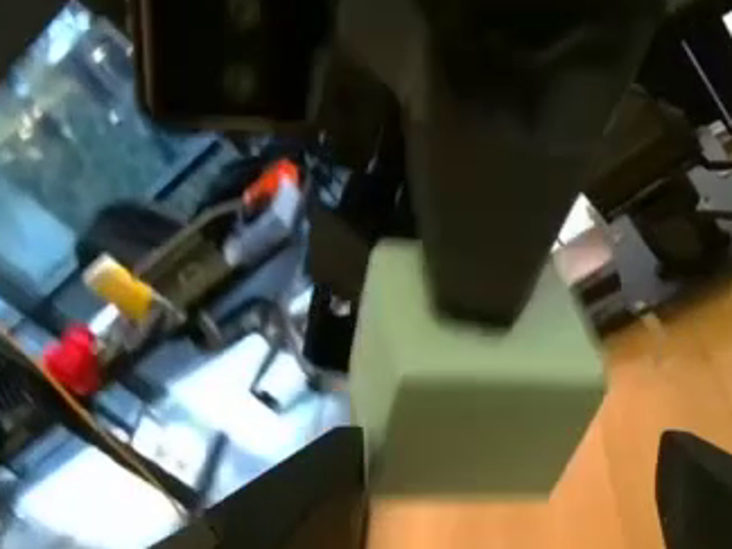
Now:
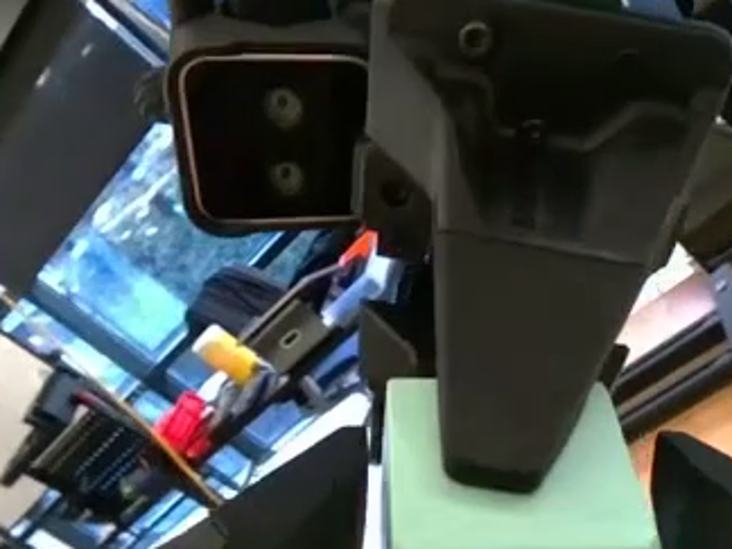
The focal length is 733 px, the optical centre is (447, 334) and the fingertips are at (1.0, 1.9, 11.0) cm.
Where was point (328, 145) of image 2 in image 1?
[278, 58]
